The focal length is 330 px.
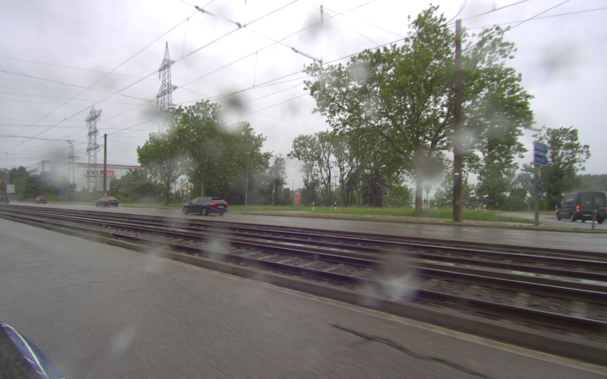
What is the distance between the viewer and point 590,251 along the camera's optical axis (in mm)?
9317

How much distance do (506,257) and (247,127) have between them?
39.2 meters

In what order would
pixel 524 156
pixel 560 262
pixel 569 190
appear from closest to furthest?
pixel 560 262 → pixel 524 156 → pixel 569 190

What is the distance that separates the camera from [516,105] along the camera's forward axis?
1912 cm

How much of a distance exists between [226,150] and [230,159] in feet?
6.00

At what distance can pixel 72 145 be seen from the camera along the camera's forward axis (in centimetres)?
4503

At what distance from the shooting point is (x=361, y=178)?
2437 inches

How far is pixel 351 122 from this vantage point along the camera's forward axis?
24738mm

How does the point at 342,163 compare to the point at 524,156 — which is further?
the point at 342,163

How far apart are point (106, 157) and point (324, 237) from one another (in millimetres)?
55953

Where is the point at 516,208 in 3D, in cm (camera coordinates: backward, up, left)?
(-5392, -288, -3395)

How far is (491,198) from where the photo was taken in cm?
5748

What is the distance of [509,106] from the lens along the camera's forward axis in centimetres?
2017

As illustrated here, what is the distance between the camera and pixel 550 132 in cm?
5873

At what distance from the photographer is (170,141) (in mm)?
42563

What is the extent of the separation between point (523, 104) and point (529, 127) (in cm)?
172

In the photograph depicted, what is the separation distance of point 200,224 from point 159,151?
28.2 metres

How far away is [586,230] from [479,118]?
37.7ft

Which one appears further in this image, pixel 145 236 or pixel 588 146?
pixel 588 146

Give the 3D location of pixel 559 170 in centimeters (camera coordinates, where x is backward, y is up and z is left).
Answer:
(-5632, 301, -4247)

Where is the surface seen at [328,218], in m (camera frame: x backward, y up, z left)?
(-24.77, -2.08, -1.87)

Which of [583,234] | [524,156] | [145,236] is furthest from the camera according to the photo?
[524,156]

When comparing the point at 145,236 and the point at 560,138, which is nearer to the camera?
the point at 145,236
